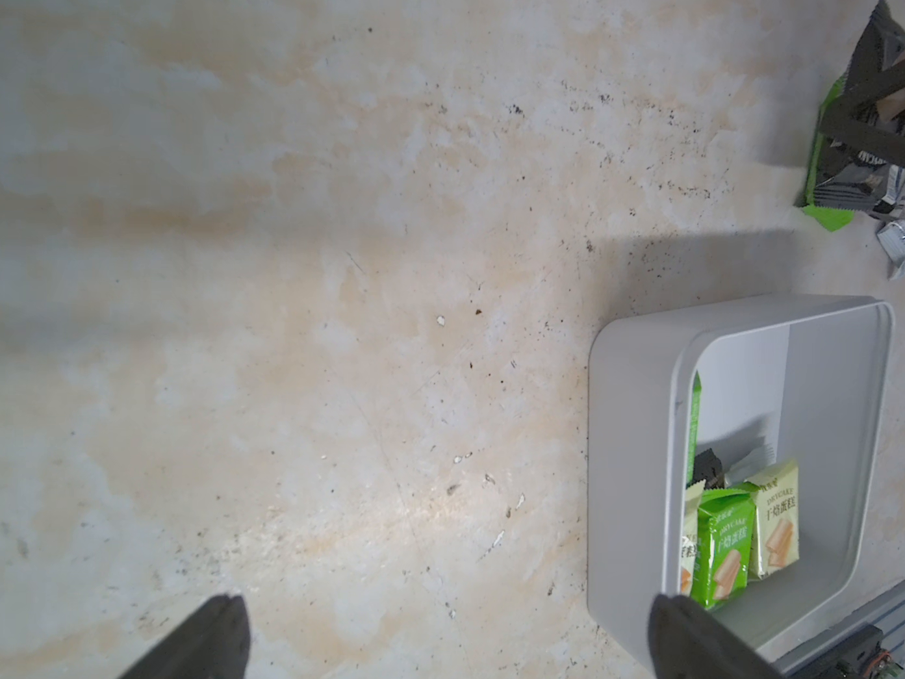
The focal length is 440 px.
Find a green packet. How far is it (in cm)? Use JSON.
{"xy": [726, 509], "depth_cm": 25.8}
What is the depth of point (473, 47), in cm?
18.3
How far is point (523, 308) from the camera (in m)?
0.215
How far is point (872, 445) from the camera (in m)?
0.277
